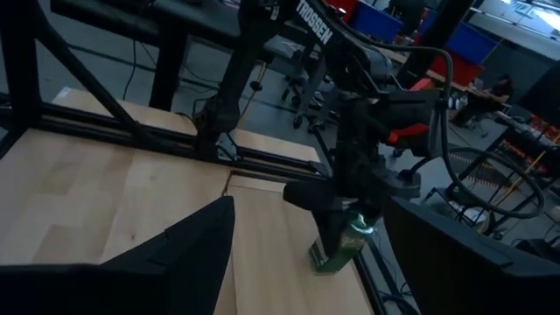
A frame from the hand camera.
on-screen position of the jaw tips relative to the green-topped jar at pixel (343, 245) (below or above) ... above
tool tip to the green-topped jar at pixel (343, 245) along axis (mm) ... 227
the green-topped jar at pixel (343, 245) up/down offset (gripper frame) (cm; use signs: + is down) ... 19.2
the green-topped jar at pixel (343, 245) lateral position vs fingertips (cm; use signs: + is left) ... -7.2
